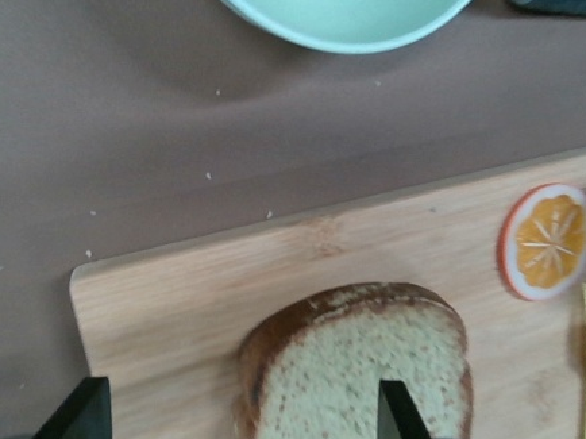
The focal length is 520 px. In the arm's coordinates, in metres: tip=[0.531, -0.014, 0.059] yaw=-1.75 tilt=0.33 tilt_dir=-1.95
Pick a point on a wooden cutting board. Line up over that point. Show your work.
Wooden cutting board: at (185, 287)
Going straight down, the gripper lands at: (215, 336)
Offset right in the picture ≈ -0.011 m
Offset up in the picture ≈ 0.022 m
Picture right, in the arm's axes = (cos(yaw), sin(yaw)) = (cos(-1.75), sin(-1.75)) = (-0.178, -0.984)
Picture up, in the arm's axes = (-sin(yaw), cos(yaw)) = (0.984, -0.178)
Move = offset right × picture right + offset up × picture up = -0.011 × (-0.178, -0.984) + 0.022 × (0.984, -0.178) = (0.024, 0.007) m
Goal = tip + move = (0.531, -0.014) + (0.024, 0.007) = (0.555, -0.007) m
Distance to move = √(0.024² + 0.007²) = 0.025 m
Lined up already (within 0.02 m)? 0.025 ≥ 0.02, so no
